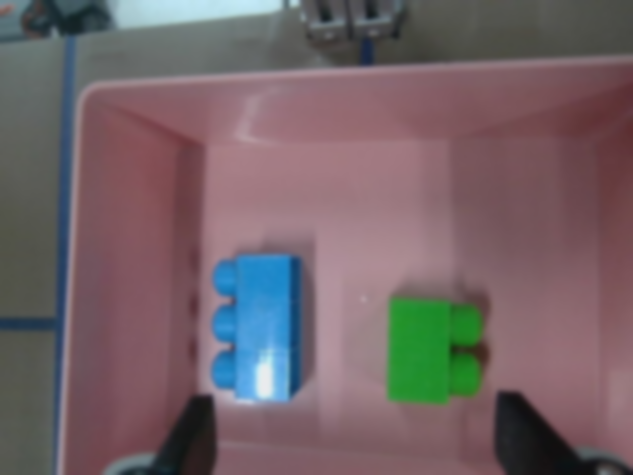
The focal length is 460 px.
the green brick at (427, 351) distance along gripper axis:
4.9 in
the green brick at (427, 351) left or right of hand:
right
